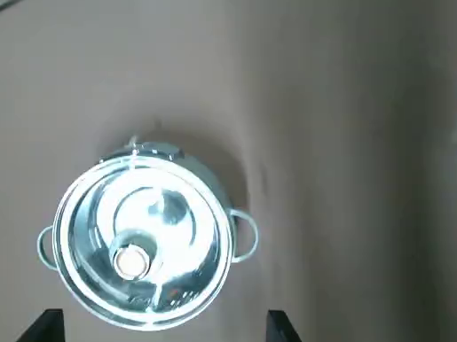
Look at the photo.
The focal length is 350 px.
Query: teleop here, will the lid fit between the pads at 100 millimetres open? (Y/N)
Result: N
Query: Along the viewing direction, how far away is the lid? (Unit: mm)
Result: 420 millimetres
